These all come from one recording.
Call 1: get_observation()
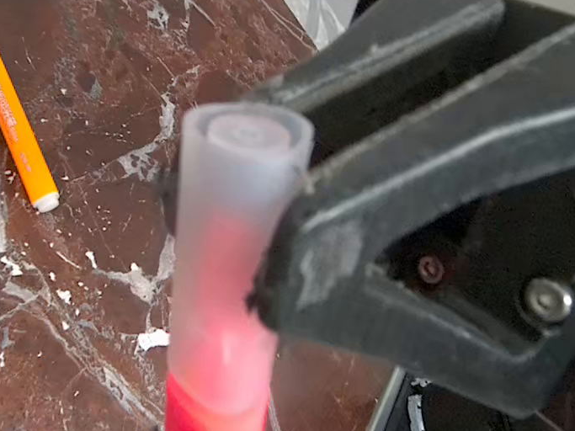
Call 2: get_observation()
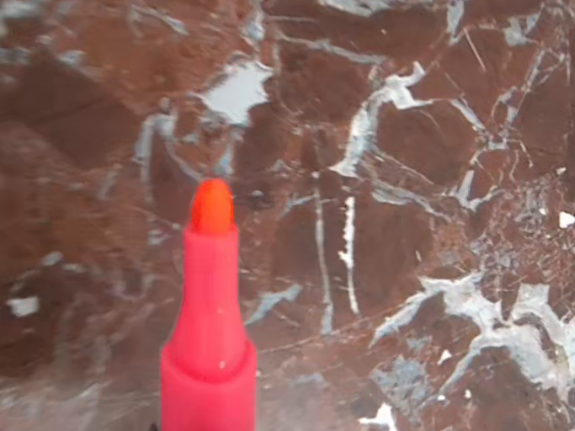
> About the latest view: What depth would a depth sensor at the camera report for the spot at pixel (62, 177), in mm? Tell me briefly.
The spot at pixel (62, 177) lies at roughly 141 mm from the camera.
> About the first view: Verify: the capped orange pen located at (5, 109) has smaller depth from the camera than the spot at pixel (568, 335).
No.
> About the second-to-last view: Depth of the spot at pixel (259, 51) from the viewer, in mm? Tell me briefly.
In camera coordinates, the spot at pixel (259, 51) has a depth of 550 mm.
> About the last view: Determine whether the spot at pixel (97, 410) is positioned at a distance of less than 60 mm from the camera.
No.
